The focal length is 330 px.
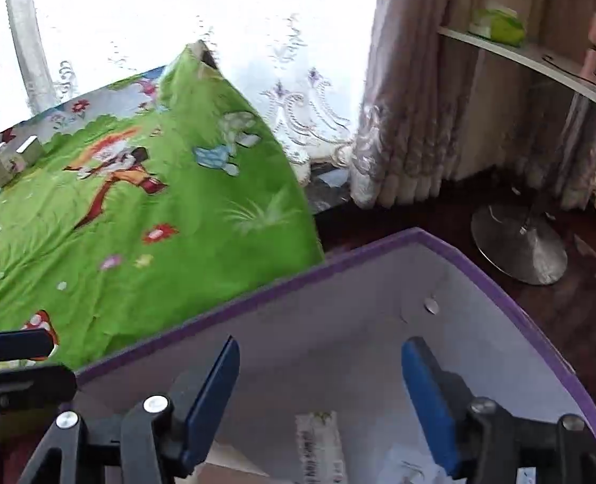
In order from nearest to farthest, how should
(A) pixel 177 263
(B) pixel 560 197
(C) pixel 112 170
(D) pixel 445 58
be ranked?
(A) pixel 177 263 < (C) pixel 112 170 < (D) pixel 445 58 < (B) pixel 560 197

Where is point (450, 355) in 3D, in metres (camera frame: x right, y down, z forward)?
(0.141, 0.105, 0.268)

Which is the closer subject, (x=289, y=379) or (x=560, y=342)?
(x=289, y=379)

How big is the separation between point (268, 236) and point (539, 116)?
1.39 metres

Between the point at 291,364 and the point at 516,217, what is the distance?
1253mm

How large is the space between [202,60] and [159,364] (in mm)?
364

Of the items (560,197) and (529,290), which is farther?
(560,197)

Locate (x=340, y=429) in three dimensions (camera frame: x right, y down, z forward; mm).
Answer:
(34, 161, 248)

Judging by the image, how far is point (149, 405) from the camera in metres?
0.07

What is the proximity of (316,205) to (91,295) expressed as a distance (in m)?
0.93

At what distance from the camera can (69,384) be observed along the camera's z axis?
11.1 centimetres

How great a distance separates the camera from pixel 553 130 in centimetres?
98.5

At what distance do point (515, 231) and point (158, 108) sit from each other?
4.052 feet

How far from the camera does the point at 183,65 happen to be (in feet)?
1.42

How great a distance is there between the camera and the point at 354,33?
78.0 centimetres

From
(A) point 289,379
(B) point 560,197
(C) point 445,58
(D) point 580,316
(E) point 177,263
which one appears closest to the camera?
(E) point 177,263

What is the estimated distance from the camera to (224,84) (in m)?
0.35

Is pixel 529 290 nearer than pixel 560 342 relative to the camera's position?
No

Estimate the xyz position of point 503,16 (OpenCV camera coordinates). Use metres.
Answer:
(0.501, -0.583, 0.557)

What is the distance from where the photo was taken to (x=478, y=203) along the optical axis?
123.3cm

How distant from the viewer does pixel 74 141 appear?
0.49 m

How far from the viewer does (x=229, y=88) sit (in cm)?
34.4

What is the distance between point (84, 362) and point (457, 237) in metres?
1.17
